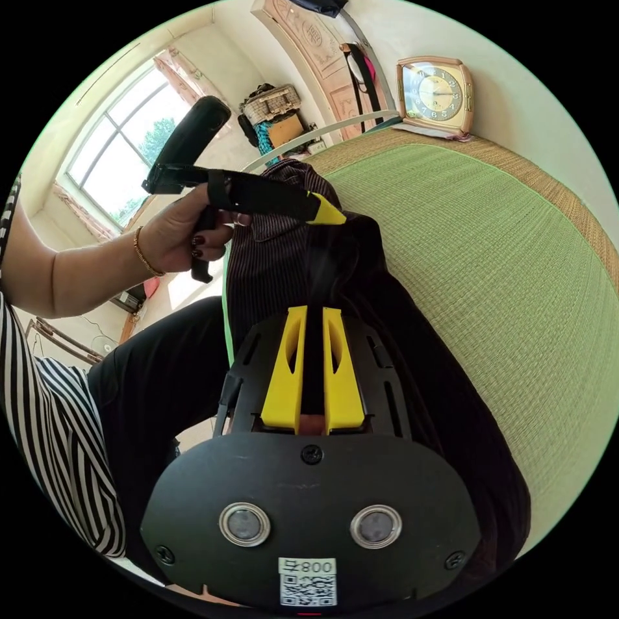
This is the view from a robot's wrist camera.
The scene depth at the surface at x=432, y=258 is 19.5 cm.
In this image, the depth of the surface at x=238, y=451 is roughly 4.2 cm.
Measured from the camera, the surface at x=342, y=152 is 49.0 cm away.
From the lens, the surface at x=447, y=245 is about 19.3 cm away.
The distance from the camera to the surface at x=267, y=353 is 8.5 cm.
The Euclidean distance from the surface at x=342, y=152 to the surface at x=267, y=353 measures 71.1 cm.
In this photo, of the surface at x=421, y=262 and the surface at x=412, y=195, the more distant one is the surface at x=412, y=195.
